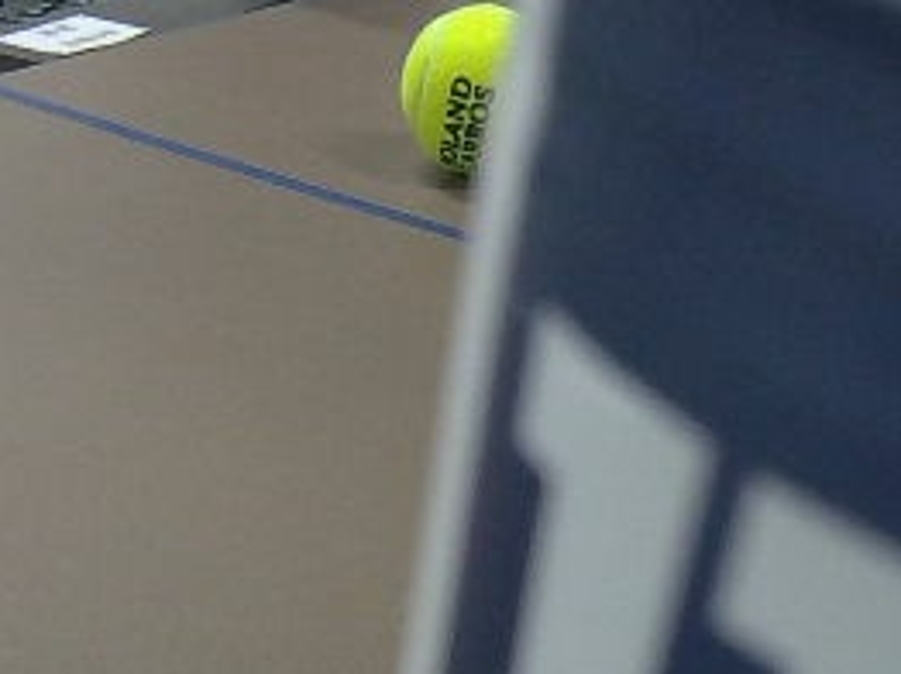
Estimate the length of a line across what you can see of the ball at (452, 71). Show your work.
Actual size: about 6.2 cm
Edge pixels: (430, 154), (470, 5)
Apparent size = sqrt((470 - 430)^2 + (154 - 5)^2) = 154 px
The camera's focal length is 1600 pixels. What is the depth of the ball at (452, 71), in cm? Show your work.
Distance = focal length * actual size / apparent size = 1600 * 6.2 / 154 = 64.4 cm
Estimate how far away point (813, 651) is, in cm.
10.1
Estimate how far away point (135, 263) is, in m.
0.549
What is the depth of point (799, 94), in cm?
9.9
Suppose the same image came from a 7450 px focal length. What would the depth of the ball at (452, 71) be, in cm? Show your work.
Distance = focal length * actual size / apparent size = 7450 * 6.2 / 154 = 299.9 cm
